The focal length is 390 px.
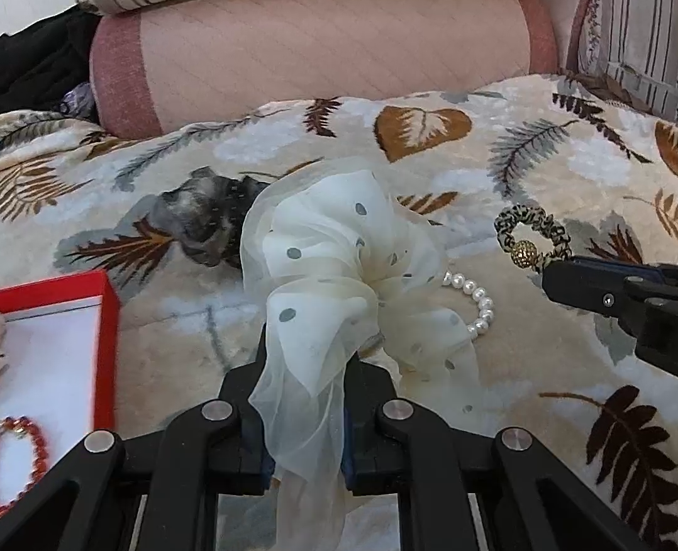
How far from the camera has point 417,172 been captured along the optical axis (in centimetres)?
34.5

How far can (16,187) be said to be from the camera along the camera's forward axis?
34.4cm

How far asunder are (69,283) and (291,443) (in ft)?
0.72

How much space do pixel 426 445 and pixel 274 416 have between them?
3.3 centimetres

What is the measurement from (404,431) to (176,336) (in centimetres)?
18.5

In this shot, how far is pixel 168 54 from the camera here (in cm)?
42.6

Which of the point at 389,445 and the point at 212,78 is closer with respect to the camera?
the point at 389,445

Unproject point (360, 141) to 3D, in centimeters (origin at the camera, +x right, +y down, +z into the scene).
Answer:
(2.4, -14.1, 39.2)

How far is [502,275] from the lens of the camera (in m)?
0.26

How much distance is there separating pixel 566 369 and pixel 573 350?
0.64 inches

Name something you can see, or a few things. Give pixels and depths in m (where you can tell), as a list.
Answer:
- grey patterned scrunchie (203, 216): 0.227 m
- white pearl bracelet (473, 305)
- red bead bracelet (12, 465)
- pink quilted bolster (324, 60): 0.481 m
- white floor (58, 361): 0.193 m

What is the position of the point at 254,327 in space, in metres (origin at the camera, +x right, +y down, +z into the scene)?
(-0.051, 0.032, 0.230)

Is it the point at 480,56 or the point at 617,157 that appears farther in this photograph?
the point at 480,56

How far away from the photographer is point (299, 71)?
483mm

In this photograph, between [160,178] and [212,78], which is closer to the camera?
[160,178]

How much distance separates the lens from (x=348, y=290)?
105 mm

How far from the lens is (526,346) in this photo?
0.21 meters

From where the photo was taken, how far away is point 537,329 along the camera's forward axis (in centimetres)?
22.2
